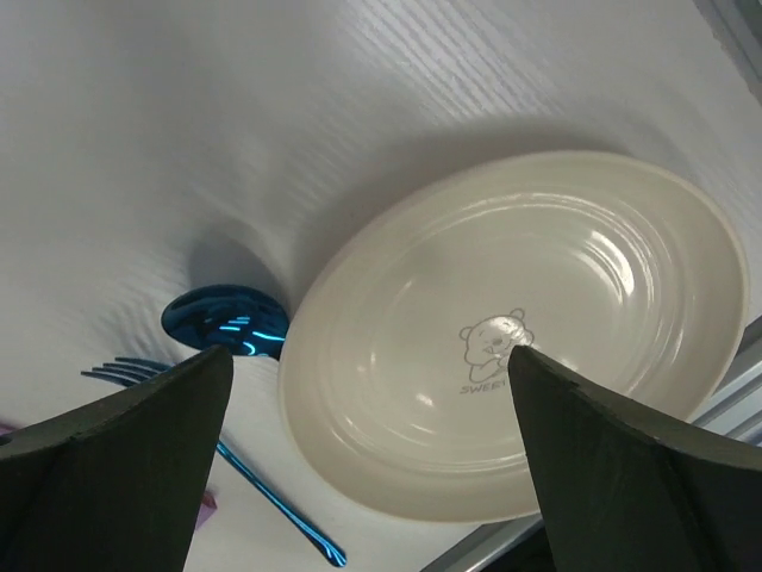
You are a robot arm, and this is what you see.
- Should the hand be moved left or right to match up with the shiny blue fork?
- Left.
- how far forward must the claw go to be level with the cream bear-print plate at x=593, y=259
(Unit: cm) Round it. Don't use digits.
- Six centimetres.
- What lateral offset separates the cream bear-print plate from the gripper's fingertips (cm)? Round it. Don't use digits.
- Right: ten centimetres.
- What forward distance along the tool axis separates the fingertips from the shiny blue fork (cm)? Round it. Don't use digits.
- Two centimetres.
